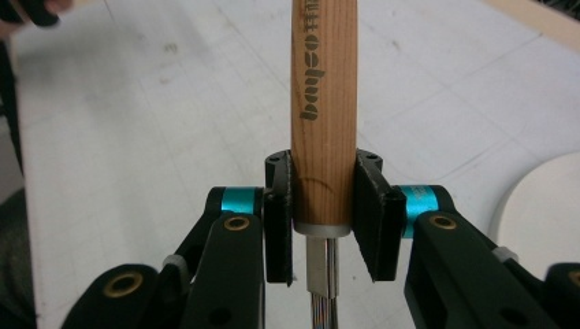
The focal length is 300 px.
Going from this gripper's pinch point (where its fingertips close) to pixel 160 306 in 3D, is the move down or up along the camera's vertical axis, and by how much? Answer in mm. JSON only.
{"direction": "down", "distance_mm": 19}

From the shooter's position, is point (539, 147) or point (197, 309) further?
point (539, 147)

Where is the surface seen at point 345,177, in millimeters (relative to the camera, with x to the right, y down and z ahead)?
(17, 4, 93)

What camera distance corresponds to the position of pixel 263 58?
322 mm

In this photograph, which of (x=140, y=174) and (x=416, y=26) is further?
(x=416, y=26)

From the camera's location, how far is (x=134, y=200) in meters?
0.24

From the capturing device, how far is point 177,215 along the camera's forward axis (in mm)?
231

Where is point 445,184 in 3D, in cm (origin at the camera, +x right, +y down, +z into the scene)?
(11.6, 1.5, 22.2)

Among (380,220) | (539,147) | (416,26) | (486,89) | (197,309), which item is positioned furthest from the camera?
(416,26)

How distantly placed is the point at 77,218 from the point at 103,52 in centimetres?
22.1

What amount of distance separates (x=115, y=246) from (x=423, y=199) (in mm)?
226

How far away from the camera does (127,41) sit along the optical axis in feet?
1.20

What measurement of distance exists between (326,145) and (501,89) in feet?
0.84

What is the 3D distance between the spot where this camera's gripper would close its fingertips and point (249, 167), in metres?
0.14

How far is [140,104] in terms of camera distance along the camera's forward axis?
0.30 meters

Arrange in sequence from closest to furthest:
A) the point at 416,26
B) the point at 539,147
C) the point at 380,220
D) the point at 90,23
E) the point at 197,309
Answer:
the point at 197,309 → the point at 380,220 → the point at 539,147 → the point at 416,26 → the point at 90,23

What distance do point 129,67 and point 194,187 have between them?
19.0cm

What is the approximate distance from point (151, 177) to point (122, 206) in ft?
0.10

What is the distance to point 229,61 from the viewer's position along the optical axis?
0.33 m

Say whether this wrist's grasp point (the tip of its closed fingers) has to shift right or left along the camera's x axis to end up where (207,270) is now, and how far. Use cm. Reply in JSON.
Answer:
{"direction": "left", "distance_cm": 2.4}

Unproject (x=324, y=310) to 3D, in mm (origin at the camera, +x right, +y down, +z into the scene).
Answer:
(11, 48, 97)

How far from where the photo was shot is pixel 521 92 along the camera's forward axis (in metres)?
0.26

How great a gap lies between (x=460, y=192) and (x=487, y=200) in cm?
1.8

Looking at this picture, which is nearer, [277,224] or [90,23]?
[277,224]

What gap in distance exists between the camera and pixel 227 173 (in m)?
0.25

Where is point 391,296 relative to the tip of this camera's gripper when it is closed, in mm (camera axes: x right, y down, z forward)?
(55, 76, 73)

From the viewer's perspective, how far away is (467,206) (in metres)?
0.21
